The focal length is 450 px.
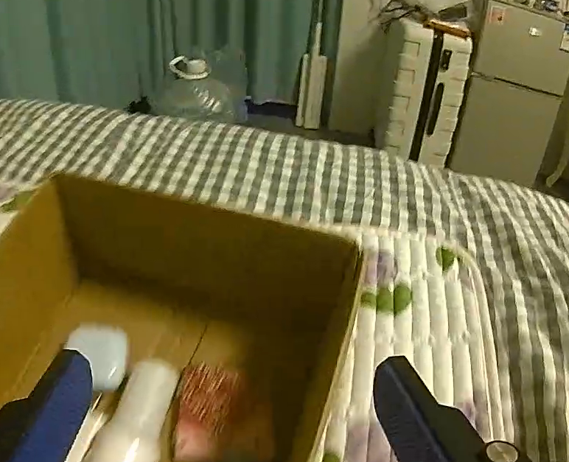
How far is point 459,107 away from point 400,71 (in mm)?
270

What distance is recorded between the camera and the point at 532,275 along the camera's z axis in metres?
0.357

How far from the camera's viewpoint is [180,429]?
276 mm

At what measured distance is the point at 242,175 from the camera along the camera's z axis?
0.473 meters

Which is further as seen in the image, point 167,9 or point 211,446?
point 167,9

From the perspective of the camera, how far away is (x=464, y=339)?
1.065 ft

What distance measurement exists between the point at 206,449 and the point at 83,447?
3.21 inches

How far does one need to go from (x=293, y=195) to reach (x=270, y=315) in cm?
15.1

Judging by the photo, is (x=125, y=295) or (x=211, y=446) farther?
(x=125, y=295)

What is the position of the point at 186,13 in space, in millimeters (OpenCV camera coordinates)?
(-456, -1063, 2002)

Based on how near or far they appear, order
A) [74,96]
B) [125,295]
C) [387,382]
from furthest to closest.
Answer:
1. [74,96]
2. [125,295]
3. [387,382]

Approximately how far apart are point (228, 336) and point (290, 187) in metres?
0.187

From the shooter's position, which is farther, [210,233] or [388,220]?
[388,220]

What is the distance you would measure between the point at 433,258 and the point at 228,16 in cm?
194.0

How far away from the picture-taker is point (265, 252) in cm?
29.5

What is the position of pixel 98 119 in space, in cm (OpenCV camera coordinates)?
(-24.0, -14.7, 54.6)

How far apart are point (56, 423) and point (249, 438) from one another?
0.226 meters

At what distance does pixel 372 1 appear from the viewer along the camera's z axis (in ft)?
5.914

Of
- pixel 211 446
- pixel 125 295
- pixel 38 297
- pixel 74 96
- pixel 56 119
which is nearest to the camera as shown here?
pixel 211 446

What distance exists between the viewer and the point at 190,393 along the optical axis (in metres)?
0.296

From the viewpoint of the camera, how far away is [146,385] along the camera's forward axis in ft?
0.915

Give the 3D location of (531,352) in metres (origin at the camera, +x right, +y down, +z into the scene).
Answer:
(0.183, 0.087, 0.290)

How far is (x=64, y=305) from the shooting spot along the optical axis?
338 millimetres
